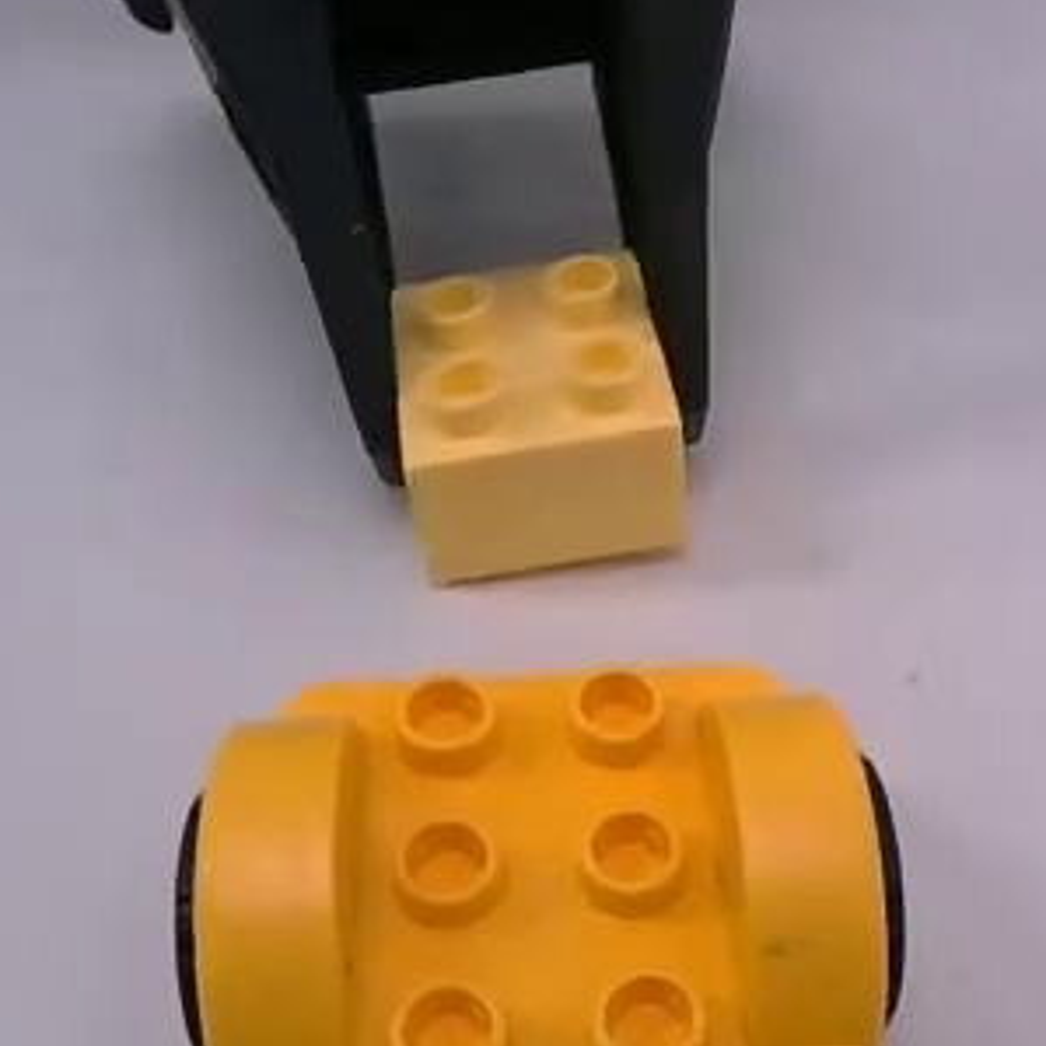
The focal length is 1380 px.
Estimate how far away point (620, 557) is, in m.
0.176
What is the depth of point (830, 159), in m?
0.232
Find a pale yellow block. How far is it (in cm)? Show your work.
Position in the image: (547, 505)
Edges: (516, 271), (559, 568)
Apparent size = sqrt((559 - 516)^2 + (568 - 271)^2) = 300 px
True size ≈ 3.8 cm
Distance from the camera = focal length * true size / apparent size = 1380 * 3.8 / 300 = 17.5 cm
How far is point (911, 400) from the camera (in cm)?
19.4
